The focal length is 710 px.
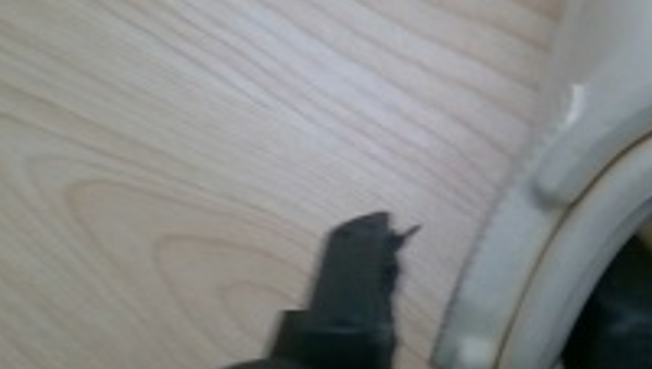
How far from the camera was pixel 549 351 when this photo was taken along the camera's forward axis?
7.7 cm

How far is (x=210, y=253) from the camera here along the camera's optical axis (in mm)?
178

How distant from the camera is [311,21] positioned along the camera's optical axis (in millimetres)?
193

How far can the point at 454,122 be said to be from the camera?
0.174 meters

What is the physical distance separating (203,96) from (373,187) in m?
0.053

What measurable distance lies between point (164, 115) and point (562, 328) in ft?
0.459

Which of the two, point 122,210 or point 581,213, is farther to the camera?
point 122,210

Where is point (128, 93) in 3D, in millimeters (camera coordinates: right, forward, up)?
(-52, 199, 24)

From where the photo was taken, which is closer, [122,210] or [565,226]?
[565,226]

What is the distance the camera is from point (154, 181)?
18.8cm

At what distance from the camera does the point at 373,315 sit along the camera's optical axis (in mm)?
76

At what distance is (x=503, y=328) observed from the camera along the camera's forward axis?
7.8cm

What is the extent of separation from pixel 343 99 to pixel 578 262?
116 millimetres

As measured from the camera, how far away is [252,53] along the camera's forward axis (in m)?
0.194

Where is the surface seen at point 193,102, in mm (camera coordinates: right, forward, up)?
(-34, 193, 21)

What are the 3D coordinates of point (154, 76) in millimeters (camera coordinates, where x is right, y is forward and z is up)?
(-45, 199, 28)

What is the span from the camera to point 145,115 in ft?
0.641

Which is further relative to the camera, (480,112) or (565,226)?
(480,112)

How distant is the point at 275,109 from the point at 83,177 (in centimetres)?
5.3

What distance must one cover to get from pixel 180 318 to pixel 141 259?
1.9 cm

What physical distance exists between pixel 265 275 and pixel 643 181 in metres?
0.115
